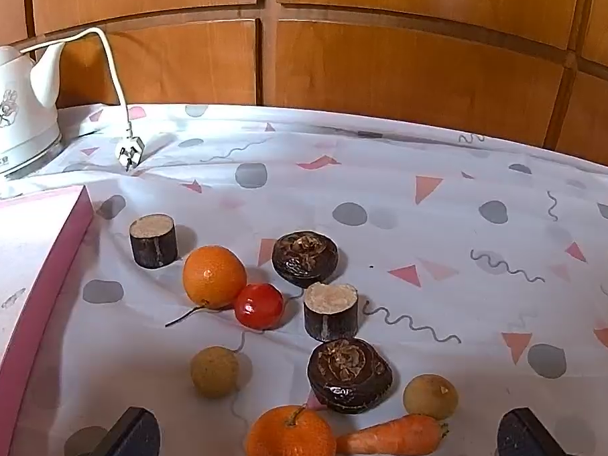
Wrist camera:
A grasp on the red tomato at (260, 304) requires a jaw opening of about 3 cm.
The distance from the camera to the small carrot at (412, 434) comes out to 18 cm.
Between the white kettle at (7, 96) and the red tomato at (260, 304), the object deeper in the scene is the white kettle.
